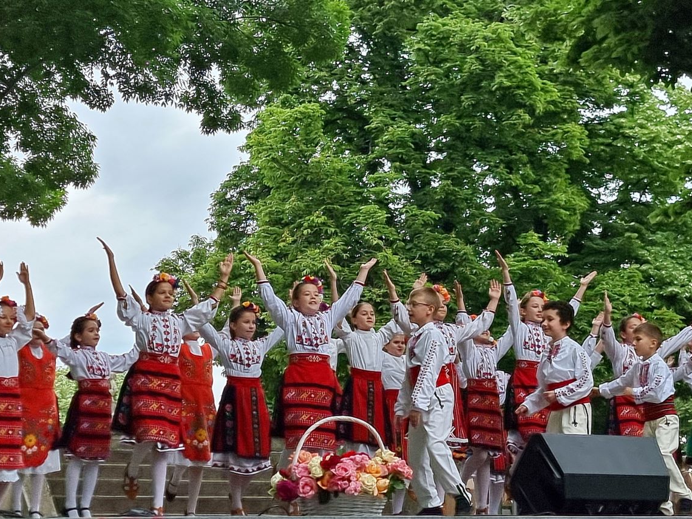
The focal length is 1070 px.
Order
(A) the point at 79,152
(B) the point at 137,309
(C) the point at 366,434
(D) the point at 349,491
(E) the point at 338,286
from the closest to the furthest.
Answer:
(D) the point at 349,491
(B) the point at 137,309
(C) the point at 366,434
(A) the point at 79,152
(E) the point at 338,286

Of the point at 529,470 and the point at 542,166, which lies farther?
the point at 542,166

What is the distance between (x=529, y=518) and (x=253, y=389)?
3.37 meters

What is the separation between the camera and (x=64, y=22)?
1029 centimetres

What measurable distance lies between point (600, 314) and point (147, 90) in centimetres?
566

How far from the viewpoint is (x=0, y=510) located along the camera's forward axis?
784 centimetres

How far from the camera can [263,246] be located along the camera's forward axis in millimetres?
16841

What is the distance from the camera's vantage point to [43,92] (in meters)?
12.7

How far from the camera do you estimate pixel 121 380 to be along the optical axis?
20.0 m

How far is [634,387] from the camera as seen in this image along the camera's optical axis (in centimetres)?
911

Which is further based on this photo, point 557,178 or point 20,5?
point 557,178

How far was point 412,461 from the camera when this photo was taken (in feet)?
23.2

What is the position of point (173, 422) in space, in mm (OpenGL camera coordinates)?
(-1234, -1166, -7704)

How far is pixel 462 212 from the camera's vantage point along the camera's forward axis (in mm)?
17280

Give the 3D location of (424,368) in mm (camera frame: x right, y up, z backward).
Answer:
(507, -711, -6972)

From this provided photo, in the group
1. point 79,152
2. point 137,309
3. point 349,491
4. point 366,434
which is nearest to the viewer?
point 349,491

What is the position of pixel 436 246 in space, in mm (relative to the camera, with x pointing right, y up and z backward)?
(1392, 195, -16440)

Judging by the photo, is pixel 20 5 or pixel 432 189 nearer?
pixel 20 5

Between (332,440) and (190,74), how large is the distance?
5.70 m

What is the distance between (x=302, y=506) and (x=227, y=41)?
22.8 feet

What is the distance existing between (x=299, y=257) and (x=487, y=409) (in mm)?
7078

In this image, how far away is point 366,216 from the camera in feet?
53.6

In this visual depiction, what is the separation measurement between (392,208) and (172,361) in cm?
996
